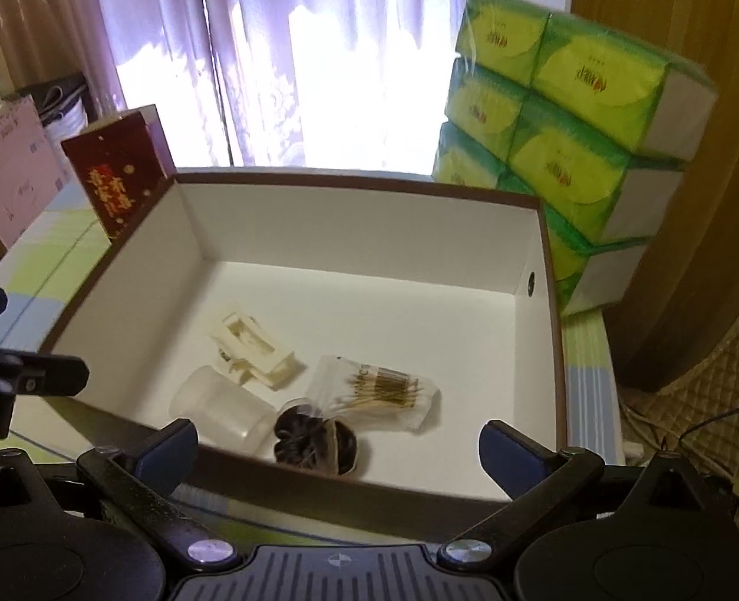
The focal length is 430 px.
Input: Please tell me the depth of the spot at (209, 383) as seen from the camera. Tell me briefly.
Output: Around 318 mm.
Input: How much distance separates the camera from the spot at (653, 348)? Tell me briefly.
Output: It's 728 mm away.
Input: Compared with the spot at (368, 122), is the spot at (76, 249) closer to the camera?
Output: yes
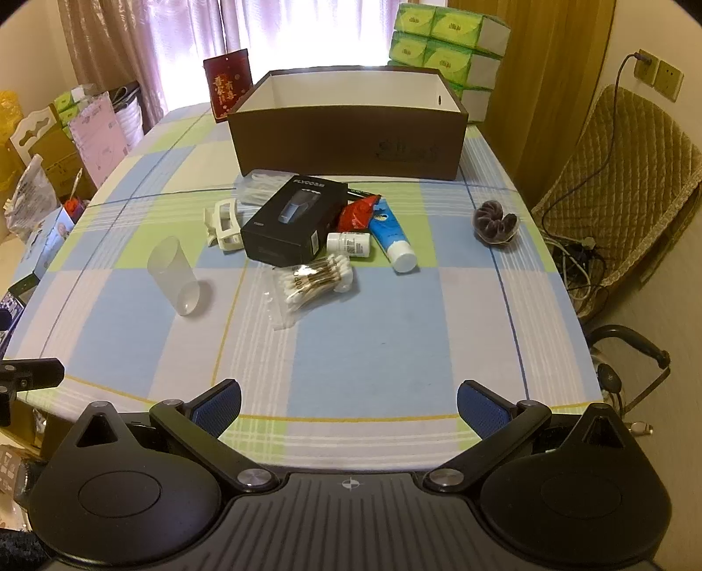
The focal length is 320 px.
Input: Please tell me the depth of the spot at (503, 335) as seen from the camera. Tell me briefly.
Output: Around 311 mm.
Input: How much distance separates the camera from the spot at (384, 287)? Tell me briefly.
Output: It's 349 mm away.
Input: Compared with the spot at (77, 263), is the spot at (539, 380) closer to the camera?
Output: yes
